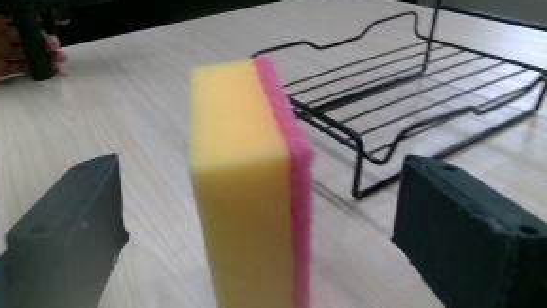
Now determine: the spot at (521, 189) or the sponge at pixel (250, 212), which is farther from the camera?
The spot at (521, 189).
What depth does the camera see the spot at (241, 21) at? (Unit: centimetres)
About 60.2 centimetres.
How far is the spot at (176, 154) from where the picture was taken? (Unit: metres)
About 0.304 metres.
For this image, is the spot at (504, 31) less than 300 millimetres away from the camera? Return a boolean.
False
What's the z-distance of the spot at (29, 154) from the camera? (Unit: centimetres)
About 30.5 centimetres.
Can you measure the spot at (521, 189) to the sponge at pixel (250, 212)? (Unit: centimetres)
About 22.2 centimetres.
